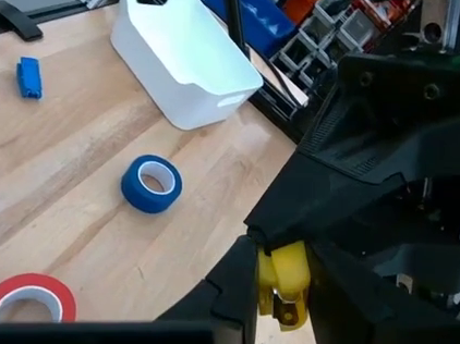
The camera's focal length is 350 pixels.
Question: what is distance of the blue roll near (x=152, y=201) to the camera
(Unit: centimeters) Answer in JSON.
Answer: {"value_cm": 36.5}

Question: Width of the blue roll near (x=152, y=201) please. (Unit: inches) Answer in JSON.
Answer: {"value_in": 2.3}

